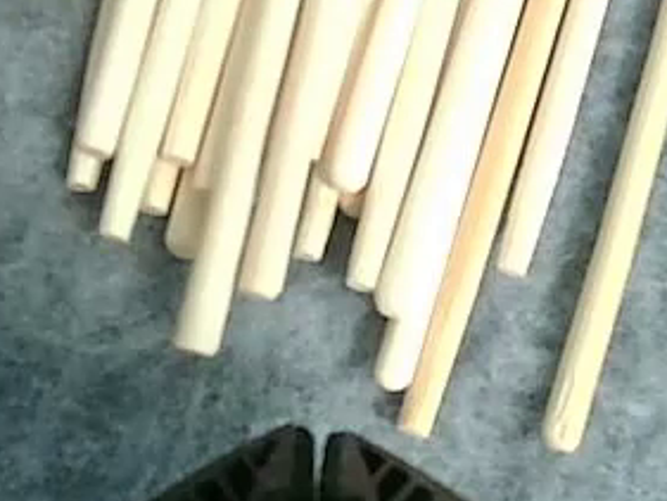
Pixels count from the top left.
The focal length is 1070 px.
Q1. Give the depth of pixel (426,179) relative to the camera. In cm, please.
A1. 14.6 cm

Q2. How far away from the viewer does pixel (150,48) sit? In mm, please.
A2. 147 mm

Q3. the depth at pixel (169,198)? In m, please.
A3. 0.145 m

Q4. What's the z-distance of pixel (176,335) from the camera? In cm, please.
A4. 13.8 cm

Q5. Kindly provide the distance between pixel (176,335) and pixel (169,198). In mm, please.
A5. 20 mm

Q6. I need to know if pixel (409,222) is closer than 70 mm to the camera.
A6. No

